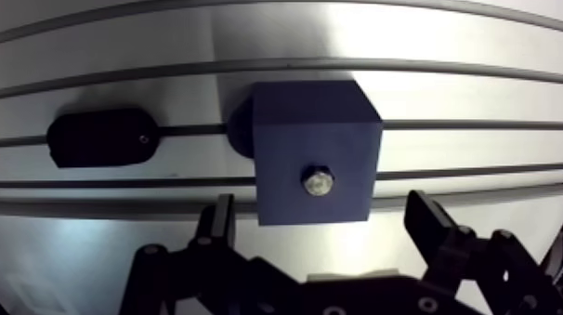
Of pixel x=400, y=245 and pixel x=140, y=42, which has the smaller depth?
Pixel x=140, y=42
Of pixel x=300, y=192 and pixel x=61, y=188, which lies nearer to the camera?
Pixel x=300, y=192
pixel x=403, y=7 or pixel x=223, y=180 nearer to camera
Pixel x=403, y=7
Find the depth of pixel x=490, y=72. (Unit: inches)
About 10.2 inches
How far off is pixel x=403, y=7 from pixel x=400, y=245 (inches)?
About 8.9 inches
